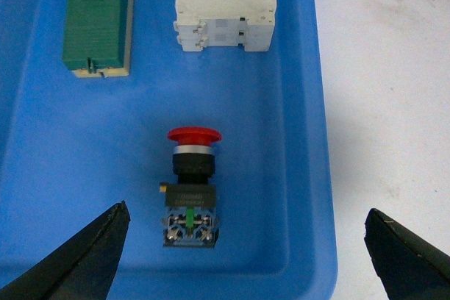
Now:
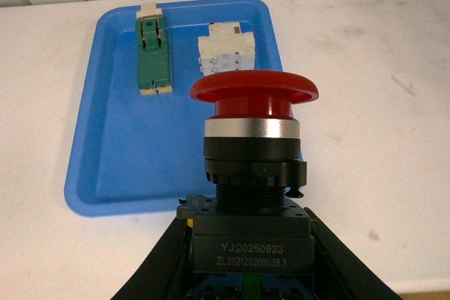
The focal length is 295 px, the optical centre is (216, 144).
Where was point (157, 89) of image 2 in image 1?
[101, 71]
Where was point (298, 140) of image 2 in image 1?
moved
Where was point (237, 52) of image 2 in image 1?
[242, 18]
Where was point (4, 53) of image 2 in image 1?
out of view
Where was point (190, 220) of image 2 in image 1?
on the gripper
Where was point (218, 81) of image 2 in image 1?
moved
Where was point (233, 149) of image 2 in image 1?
moved
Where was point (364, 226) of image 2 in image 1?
out of view
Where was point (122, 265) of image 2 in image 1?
out of view
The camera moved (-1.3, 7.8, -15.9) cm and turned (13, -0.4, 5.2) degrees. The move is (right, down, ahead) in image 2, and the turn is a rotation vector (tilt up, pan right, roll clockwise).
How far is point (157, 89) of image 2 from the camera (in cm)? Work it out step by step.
Same point in image 1: (101, 71)
Lens distortion: small
Without the rotation = (101, 71) rotated by (-13, 0.4, -5.2) degrees = (103, 150)
Parallax in y = 150 - 89 = 61 px
Pixels from centre = 150 - 144 = 6 px
Depth = (focal length × move down - pixels from centre × move ahead) / parallax = (295 × 7.8 - 6 × (-15.9)) / 61 = (2301 - (-95.4)) / 61 = 2396.4 / 61 = 39.3 cm
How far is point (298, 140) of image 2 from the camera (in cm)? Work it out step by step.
Same point in image 1: it moved, so can't triangulate
Depth ≈ 8.3 cm
